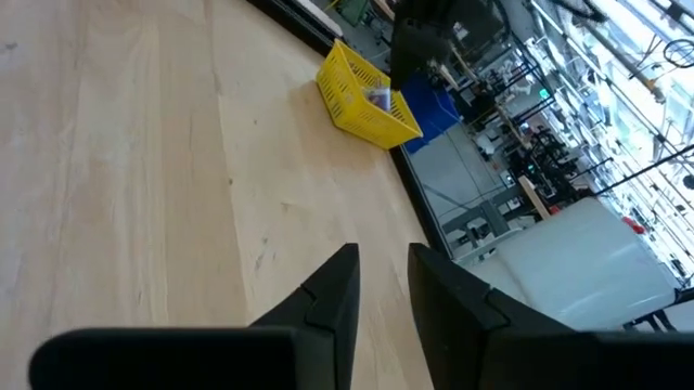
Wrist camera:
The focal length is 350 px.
> What's the z-distance of the surface at (643, 99) from the camera in inches? Digits only.
146.1
> What's the z-distance of the surface at (37, 51) from the camera in inches? Digits only.
7.9
> What's the z-distance of the surface at (161, 257) from the camera in inches? Digits only.
7.5
> What's the z-distance of the surface at (69, 61) from the camera in inches? Digits only.
8.3
> What's the z-distance of the surface at (243, 120) from the camera in inches? Digits only.
12.3
> What's the z-distance of the surface at (472, 65) from the camera in inches? Digits only.
191.2
> distance from camera to the surface at (503, 206) in inches? Digits only.
104.4
> Can you estimate how far the surface at (161, 257) is from the surface at (503, 206) in inches? Digits only.
109.2
